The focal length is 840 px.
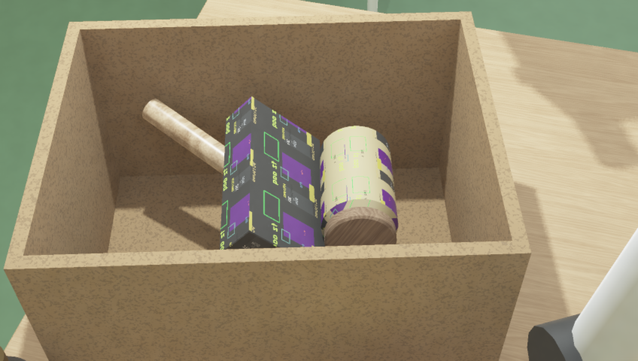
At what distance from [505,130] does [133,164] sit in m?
0.452

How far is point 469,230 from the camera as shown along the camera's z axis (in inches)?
32.17

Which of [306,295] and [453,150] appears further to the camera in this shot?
[453,150]

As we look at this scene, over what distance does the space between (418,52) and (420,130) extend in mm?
114

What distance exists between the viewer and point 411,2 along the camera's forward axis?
2511 millimetres

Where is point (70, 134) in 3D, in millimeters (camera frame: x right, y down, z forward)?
(-231, -43, 779)

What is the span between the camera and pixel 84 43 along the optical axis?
0.836 m

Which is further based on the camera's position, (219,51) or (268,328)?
(219,51)

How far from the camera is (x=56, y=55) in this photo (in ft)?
7.746

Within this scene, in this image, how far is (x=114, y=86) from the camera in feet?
2.886

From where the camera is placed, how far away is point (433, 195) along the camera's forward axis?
3.157 feet

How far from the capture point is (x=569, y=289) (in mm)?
878

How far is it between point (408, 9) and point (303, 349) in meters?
1.895

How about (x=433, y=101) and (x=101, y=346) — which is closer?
(x=101, y=346)

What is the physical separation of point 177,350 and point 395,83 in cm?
36.1

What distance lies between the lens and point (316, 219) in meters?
0.785

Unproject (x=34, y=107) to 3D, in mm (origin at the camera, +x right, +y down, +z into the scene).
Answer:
(-753, -192, 2219)

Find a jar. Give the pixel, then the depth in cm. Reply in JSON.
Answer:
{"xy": [357, 189], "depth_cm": 75.5}
